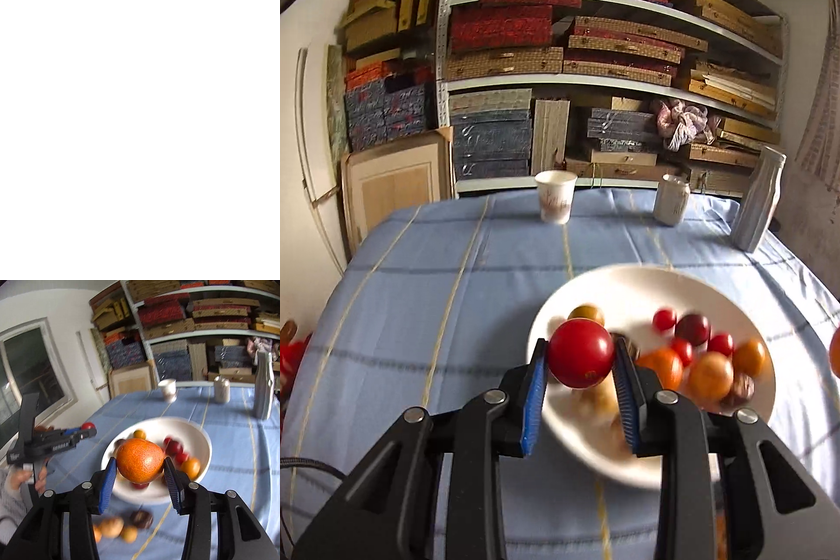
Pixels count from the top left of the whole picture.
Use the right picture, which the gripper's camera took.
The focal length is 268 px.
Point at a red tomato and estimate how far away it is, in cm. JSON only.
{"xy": [581, 353], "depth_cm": 10.4}
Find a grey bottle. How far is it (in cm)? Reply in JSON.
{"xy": [758, 197], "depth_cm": 40.0}
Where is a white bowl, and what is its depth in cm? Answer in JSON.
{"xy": [627, 281], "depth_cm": 32.5}
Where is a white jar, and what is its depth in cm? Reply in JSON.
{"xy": [671, 199], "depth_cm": 47.1}
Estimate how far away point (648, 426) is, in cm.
6.8
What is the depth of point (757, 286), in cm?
37.6
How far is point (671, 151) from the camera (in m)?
1.25
